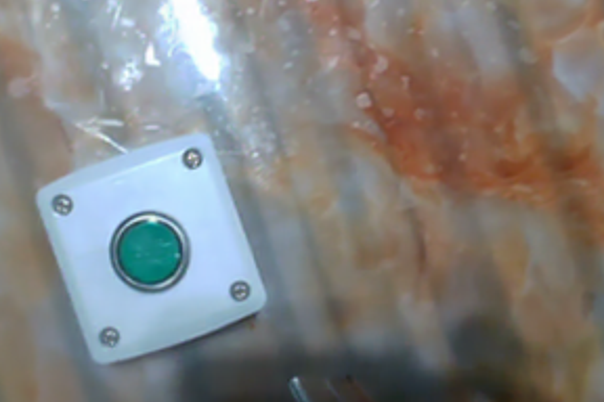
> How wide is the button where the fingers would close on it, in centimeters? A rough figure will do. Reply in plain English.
My estimate is 3 cm.
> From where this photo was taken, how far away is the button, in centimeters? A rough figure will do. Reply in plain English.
I'd say 34 cm.
